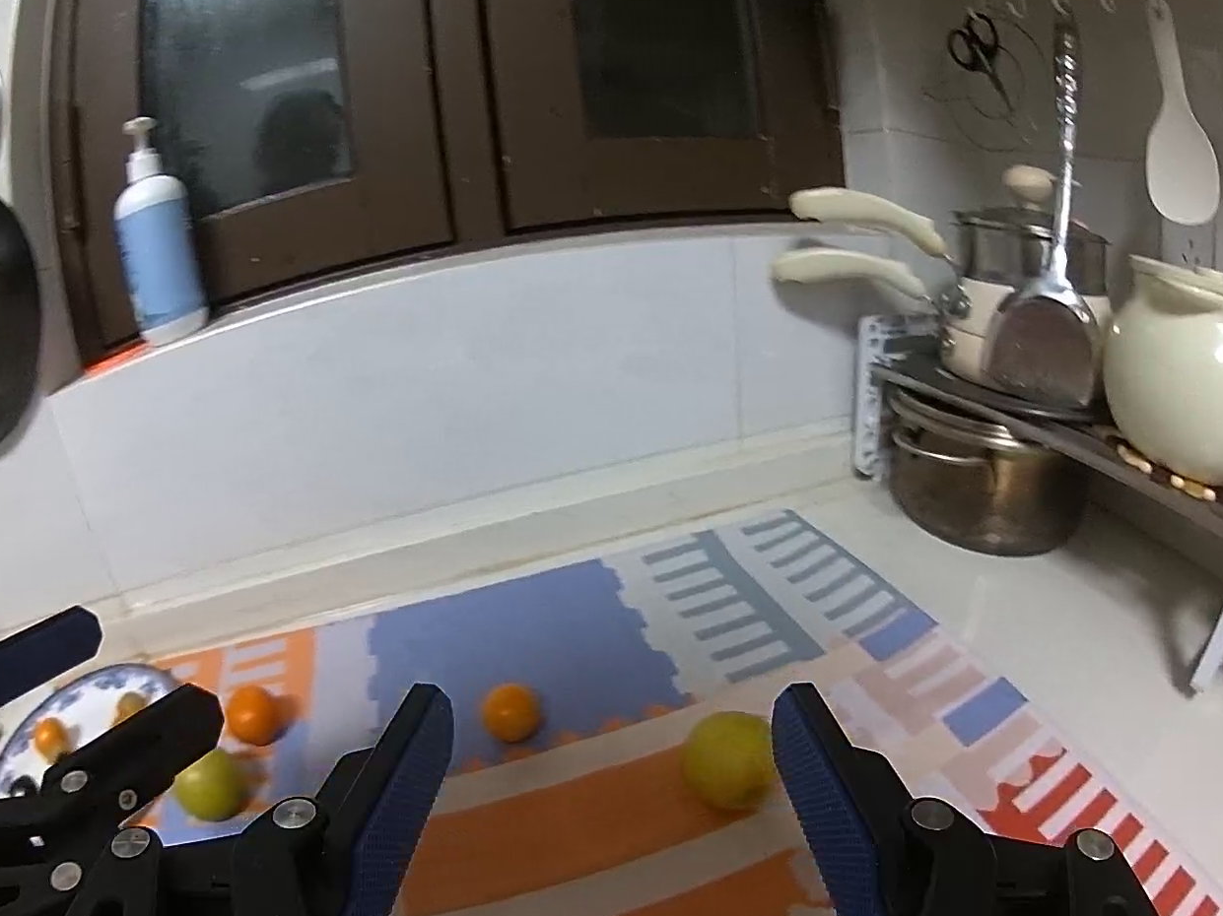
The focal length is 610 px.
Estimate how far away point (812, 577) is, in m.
0.438
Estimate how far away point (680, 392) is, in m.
0.502
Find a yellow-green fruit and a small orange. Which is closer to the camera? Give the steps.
Yellow-green fruit: at (726, 755), depth ≈ 26.1 cm
Small orange: at (512, 711), depth ≈ 32.1 cm
Comparison: 26.1 < 32.1
Closer to the camera: yellow-green fruit
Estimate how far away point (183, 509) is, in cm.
39.9
